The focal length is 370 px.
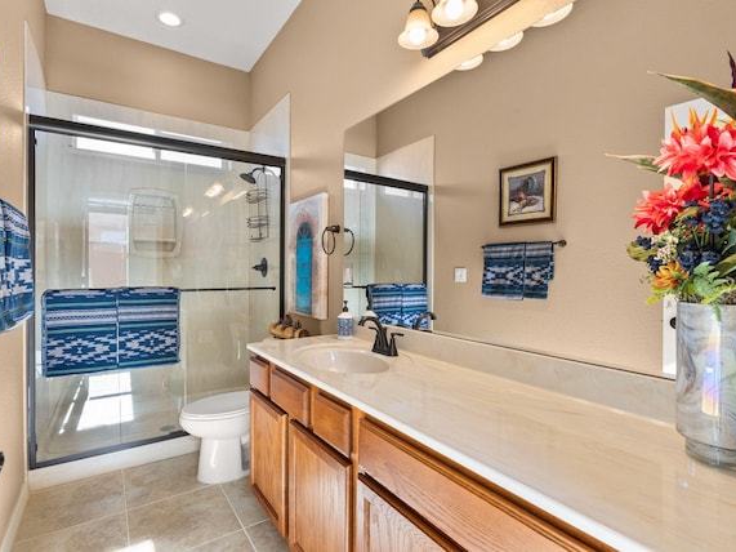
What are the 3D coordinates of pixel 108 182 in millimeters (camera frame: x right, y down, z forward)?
(-1772, -639, 2510)

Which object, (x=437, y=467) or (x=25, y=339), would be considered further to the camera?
(x=25, y=339)

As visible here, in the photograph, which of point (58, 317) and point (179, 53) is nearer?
point (58, 317)

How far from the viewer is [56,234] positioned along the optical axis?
2.36 metres

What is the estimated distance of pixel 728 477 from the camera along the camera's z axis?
680mm

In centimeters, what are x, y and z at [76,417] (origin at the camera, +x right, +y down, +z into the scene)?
(-188, 91, 237)

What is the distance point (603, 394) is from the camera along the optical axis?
104 centimetres

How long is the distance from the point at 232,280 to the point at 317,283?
3.23 ft

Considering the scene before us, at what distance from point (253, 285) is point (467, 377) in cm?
208

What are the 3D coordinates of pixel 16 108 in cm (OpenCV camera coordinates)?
(-163, -77, 168)

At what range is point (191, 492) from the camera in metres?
2.07

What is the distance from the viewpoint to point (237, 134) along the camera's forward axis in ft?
10.9

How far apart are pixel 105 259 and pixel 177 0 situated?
1.77 m

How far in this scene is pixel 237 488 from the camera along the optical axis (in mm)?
2102

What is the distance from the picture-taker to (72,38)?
102 inches

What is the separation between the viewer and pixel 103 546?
5.38ft

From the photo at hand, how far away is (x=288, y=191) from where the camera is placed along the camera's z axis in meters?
2.71

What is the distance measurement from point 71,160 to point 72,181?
0.44 feet

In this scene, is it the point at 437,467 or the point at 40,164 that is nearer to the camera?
the point at 437,467

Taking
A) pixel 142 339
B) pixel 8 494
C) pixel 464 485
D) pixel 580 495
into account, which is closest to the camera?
pixel 580 495

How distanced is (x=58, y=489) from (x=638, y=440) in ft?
9.09

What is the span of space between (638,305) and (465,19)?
1.12m

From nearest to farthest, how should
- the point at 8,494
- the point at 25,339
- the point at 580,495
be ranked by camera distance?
the point at 580,495
the point at 8,494
the point at 25,339
